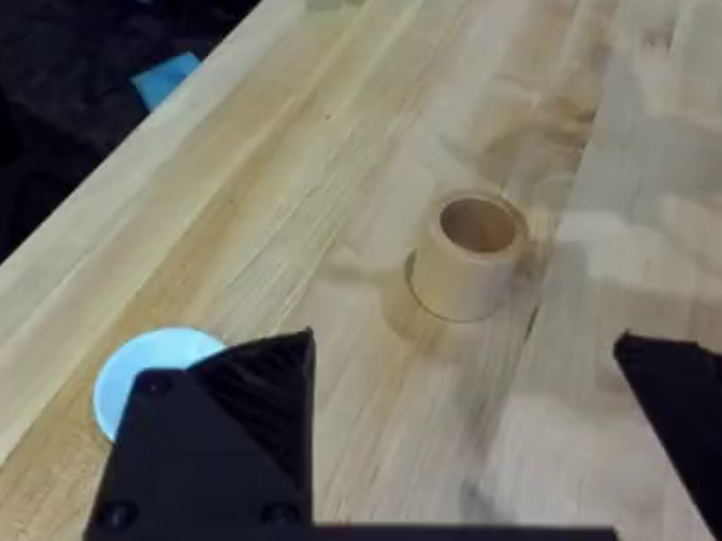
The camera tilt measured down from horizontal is 50 deg.
